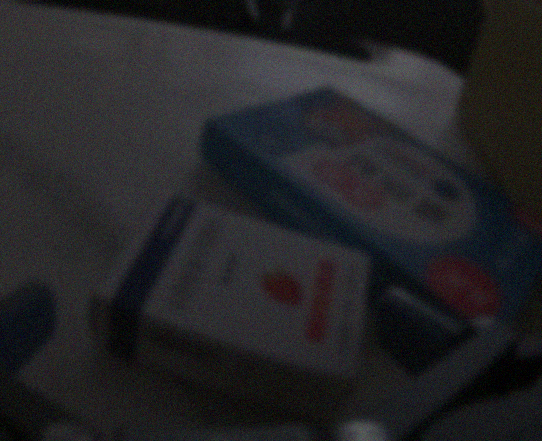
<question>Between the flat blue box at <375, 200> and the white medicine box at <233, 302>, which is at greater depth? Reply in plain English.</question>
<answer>The flat blue box is deeper.</answer>
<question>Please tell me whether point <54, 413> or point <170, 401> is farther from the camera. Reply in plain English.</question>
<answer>Point <170, 401> is further away.</answer>
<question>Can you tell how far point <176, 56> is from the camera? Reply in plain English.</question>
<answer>Close to 36.7 cm.</answer>
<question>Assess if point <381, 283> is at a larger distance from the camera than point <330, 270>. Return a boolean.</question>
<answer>True</answer>
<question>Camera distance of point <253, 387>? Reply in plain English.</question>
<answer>15.1 cm or so.</answer>
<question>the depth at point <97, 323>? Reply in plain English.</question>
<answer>The depth is 15.3 cm.</answer>
